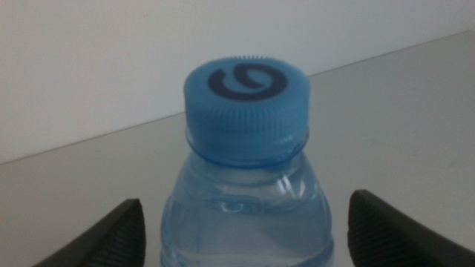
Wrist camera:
Only counting the approach direction, the bottle near (x=246, y=96) is forward of the fingertip plane by 259 mm.
